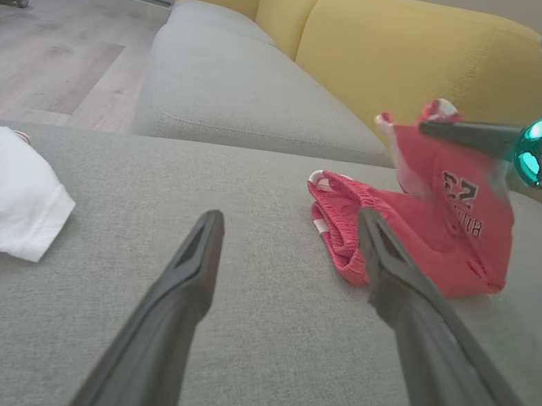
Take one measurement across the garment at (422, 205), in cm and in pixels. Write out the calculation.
Real size ~ 17.9 cm
Opposite edges: (310, 192), (513, 216)
Size in pixels = sqrt((513 - 310)**2 + (216 - 192)**2) = 204 px
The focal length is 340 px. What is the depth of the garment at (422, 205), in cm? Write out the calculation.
Depth = focal length * real size / size in pixels = 340 * 17.9 / 204 = 29.8 cm
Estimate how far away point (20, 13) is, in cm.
208.1
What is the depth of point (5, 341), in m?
0.178
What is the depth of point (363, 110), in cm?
98.5
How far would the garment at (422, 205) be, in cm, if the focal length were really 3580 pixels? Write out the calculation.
Depth = focal length * real size / size in pixels = 3580 * 17.9 / 204 = 314.1 cm
